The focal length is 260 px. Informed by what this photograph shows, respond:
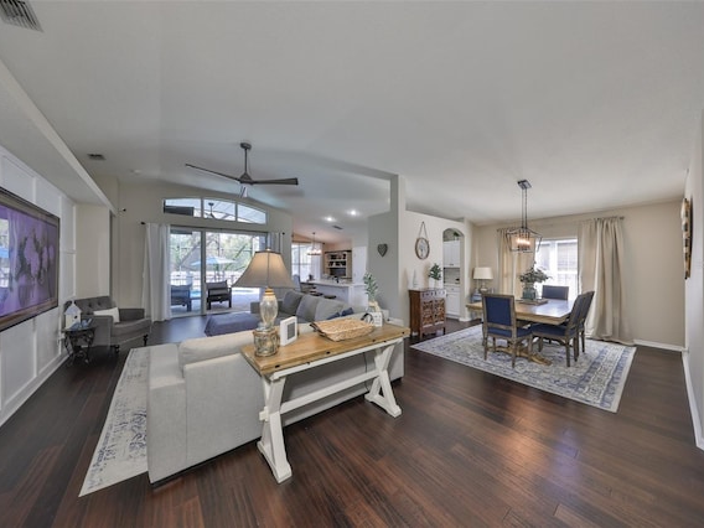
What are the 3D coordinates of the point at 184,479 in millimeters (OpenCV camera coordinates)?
(-1031, 1315, 1545)

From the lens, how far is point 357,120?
9.06 ft

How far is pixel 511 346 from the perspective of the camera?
145 inches

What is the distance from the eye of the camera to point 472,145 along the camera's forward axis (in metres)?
3.07

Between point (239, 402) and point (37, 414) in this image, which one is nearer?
point (239, 402)

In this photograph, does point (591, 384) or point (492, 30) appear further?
point (591, 384)

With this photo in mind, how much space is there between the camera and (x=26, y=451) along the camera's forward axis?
1.71 meters

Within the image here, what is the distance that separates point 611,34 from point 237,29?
2.38 m

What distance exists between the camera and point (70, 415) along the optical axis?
2134 millimetres

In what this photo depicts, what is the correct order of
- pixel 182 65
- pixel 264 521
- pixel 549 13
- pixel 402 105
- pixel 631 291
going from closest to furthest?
pixel 264 521 → pixel 549 13 → pixel 182 65 → pixel 402 105 → pixel 631 291

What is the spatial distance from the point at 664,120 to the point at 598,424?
270 cm

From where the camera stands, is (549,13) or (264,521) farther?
(549,13)

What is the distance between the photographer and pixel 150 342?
4.14 meters

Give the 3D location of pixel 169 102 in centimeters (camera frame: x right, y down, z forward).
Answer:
(-184, -162, 252)

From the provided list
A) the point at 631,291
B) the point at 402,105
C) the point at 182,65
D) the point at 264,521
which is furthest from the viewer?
the point at 631,291

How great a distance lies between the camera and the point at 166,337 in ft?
14.5

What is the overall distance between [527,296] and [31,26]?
5903mm

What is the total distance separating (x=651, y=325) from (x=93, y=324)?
8.36 metres

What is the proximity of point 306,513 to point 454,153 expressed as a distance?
3.68 meters

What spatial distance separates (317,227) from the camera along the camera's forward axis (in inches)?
359

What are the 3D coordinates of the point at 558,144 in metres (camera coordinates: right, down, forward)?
(2.23, -1.30, 2.86)

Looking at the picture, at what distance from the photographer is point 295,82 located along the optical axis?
7.22 feet

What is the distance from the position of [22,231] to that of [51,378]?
1799 mm
